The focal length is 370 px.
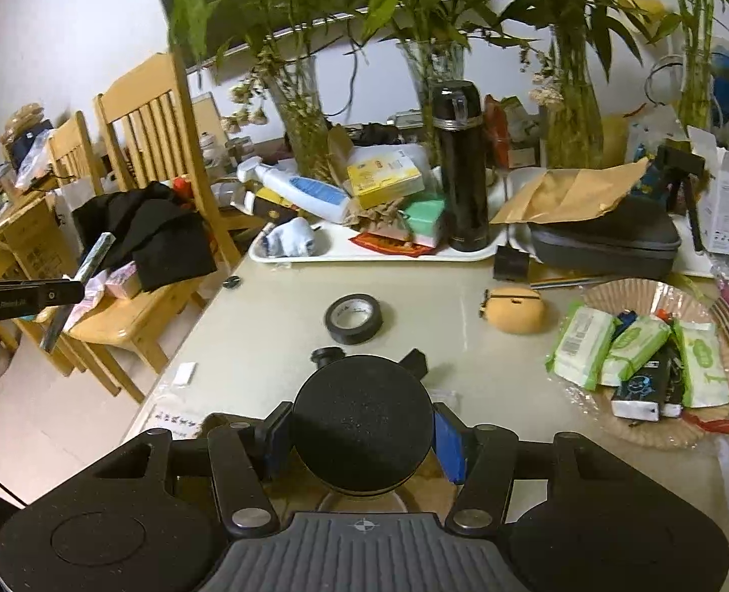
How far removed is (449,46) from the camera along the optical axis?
442 millimetres

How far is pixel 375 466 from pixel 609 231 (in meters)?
0.406

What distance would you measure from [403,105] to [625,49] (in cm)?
69.3

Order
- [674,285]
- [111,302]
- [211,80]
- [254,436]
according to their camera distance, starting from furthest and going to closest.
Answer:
[211,80], [111,302], [674,285], [254,436]

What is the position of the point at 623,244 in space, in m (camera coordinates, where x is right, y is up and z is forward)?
(0.299, 0.065, 0.361)

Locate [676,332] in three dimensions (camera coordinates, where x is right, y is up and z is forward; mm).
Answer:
(348, -34, 313)

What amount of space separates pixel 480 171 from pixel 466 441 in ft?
1.398

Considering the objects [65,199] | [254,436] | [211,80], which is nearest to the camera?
[254,436]

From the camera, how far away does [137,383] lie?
1.085 meters

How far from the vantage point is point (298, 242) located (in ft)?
1.927

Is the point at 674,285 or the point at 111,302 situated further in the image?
the point at 111,302

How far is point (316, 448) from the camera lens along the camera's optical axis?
0.123 meters

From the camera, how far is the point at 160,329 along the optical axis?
28.32 inches

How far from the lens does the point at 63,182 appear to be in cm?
106.2

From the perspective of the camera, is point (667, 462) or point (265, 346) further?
point (265, 346)

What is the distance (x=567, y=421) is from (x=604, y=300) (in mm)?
162

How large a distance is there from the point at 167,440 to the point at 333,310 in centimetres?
39.8

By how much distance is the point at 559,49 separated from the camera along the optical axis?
424 millimetres

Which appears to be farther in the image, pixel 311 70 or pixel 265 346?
pixel 311 70

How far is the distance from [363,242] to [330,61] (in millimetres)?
795

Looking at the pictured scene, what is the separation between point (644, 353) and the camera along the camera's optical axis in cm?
28.3

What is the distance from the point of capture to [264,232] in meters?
0.678

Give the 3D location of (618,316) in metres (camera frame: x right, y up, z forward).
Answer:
(0.299, -0.019, 0.372)
